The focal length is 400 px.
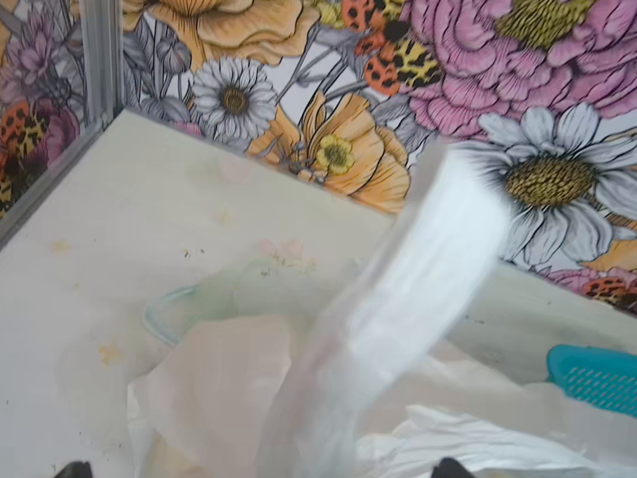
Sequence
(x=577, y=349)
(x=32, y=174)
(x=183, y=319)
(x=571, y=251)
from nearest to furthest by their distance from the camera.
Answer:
(x=183, y=319)
(x=577, y=349)
(x=32, y=174)
(x=571, y=251)

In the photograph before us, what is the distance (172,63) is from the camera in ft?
1.839

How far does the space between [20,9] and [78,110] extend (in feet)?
0.592

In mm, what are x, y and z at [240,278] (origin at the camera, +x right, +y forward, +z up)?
(-98, 474, -46)

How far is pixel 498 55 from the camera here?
505 millimetres

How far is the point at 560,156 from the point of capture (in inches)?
22.69

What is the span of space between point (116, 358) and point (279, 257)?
22.9cm

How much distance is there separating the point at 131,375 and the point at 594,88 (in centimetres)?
59.2

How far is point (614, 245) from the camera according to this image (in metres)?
0.657

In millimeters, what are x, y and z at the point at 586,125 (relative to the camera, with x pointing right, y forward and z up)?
(321, 546, 128)

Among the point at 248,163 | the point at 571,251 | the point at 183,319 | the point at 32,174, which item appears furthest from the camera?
the point at 571,251

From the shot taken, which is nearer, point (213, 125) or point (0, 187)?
point (0, 187)

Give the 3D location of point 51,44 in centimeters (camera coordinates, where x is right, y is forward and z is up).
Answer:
(-32.0, 44.3, 21.6)

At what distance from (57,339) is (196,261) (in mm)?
167

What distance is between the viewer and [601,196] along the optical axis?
1.990 feet

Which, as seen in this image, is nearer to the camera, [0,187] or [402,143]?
[0,187]

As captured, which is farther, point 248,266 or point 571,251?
point 571,251

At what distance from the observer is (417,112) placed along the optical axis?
56.3cm

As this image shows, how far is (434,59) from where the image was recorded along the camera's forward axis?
515 millimetres

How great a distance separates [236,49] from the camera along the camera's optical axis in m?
0.537

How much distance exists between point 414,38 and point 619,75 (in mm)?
228

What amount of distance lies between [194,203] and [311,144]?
0.202 meters

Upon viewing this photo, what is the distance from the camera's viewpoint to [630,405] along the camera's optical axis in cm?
51.6
